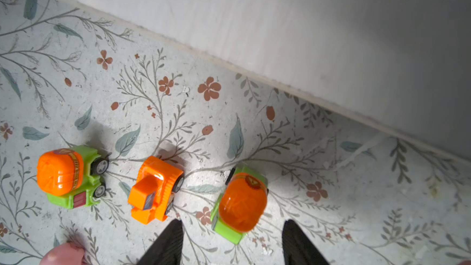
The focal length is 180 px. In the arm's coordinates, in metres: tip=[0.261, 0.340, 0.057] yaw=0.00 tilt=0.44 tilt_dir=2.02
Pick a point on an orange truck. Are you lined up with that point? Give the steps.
Orange truck: at (154, 189)
Spot straight below the gripper: (234, 217)
Error right in the image ~ -0.058 m
Error up in the image ~ 0.007 m
Image right, in the arm's axes = (cos(yaw), sin(yaw)) = (cos(0.00), sin(0.00)) = (1.000, 0.000)
Image up, in the arm's axes = (-sin(yaw), cos(yaw)) = (0.000, 1.000)
Move = error right * image right + error up * image up = -0.058 * (1.000, 0.000) + 0.007 * (0.000, 1.000) = (-0.058, 0.007) m
Target = tip + move = (0.261, 0.340) + (-0.058, 0.007) = (0.203, 0.347) m
Distance to move = sqrt((-0.058)**2 + 0.007**2) = 0.058 m
Lined up (within 0.02 m)? 0.058 >= 0.02, so no
